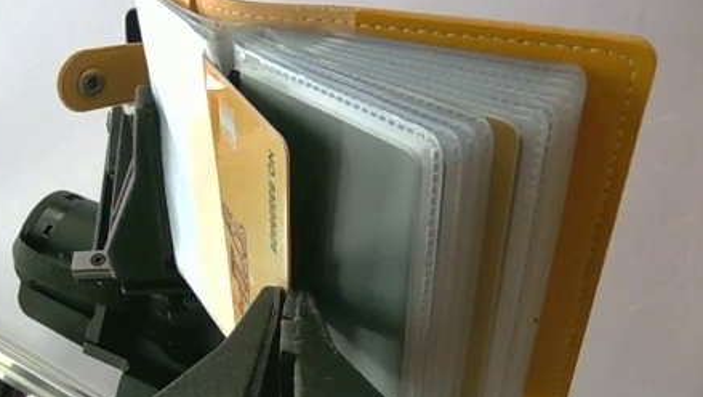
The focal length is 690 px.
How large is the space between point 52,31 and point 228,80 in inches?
24.93

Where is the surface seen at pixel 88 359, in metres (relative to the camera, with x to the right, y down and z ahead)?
(-0.293, 0.180, 0.747)

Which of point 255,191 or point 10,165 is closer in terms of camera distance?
point 255,191

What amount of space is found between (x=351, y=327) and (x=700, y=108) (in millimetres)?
525

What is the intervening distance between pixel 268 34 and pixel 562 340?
9.7 centimetres

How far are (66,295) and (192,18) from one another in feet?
0.796

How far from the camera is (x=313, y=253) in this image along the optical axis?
143mm

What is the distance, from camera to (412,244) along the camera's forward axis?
0.398 ft

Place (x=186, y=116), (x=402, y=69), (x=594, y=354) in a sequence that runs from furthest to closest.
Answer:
(x=594, y=354), (x=186, y=116), (x=402, y=69)

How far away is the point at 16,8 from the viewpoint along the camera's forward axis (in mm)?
694

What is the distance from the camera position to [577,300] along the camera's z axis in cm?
15.7

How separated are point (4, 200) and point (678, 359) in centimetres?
69.3

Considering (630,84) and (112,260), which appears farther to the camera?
(112,260)

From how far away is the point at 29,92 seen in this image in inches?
27.89

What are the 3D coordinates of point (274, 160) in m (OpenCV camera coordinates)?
(-0.015, -0.007, 0.131)

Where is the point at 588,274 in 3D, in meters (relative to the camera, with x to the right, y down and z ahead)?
(0.052, 0.017, 0.154)

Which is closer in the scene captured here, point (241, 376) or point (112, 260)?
point (241, 376)

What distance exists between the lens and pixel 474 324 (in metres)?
0.137

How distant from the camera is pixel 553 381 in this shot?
0.554 ft

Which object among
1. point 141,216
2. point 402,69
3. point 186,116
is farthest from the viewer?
point 141,216

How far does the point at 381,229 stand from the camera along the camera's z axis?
0.126 metres

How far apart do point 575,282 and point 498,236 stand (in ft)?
0.118

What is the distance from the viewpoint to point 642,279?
0.604m
